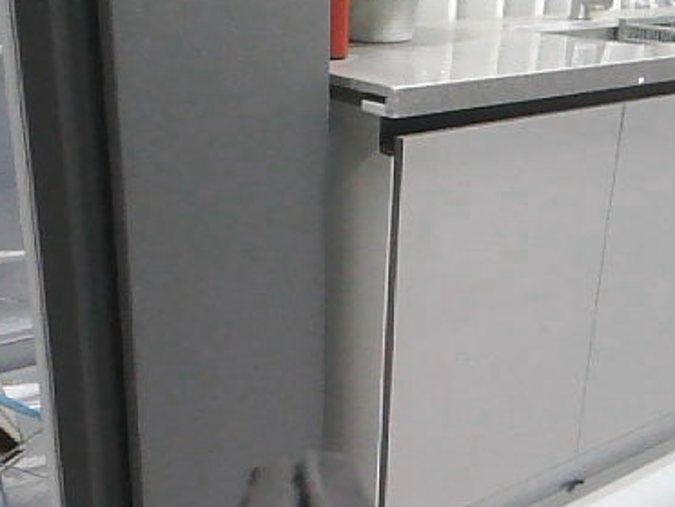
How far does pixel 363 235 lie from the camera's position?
4.129 feet

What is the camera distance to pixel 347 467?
107 mm

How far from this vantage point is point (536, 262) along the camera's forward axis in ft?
4.69

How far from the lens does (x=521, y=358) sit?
4.850 feet

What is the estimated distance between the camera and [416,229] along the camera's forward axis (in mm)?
1237

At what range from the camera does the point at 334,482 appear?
0.11 m

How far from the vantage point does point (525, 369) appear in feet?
4.89

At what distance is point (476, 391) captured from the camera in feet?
4.63
